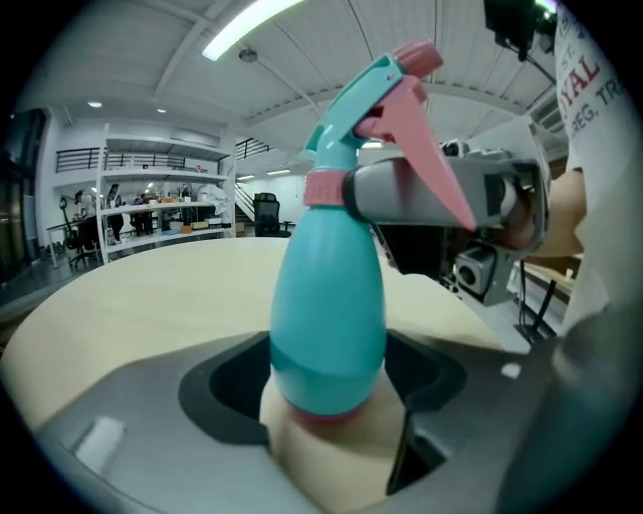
the depth at point <246, 151> in cm? Round it.
Close to 507 cm.
the depth at point <232, 209> in cm? Round it.
Close to 229 cm.
the depth at point <385, 275> in cm? Round it.
Close to 37 cm.
the depth at point <219, 195> in cm? Round it.
Close to 199 cm.
the depth at point <289, 132> in cm? Round it.
Close to 300 cm.
the depth at point <436, 272> in cm? Round it.
Close to 13 cm.
